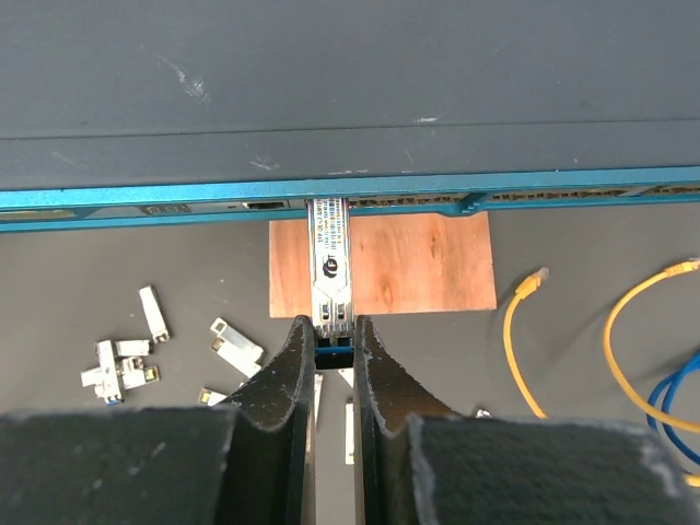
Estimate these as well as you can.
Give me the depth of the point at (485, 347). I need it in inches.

The point at (485, 347) sits about 16.7 in away.

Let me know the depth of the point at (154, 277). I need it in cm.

The depth is 42.3 cm.

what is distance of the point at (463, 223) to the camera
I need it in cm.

Close to 43.5 cm.

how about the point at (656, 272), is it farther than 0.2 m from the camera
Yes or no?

Yes.

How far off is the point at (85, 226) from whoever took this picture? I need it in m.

I'd say 0.160 m.

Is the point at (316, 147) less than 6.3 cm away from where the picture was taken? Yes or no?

No.

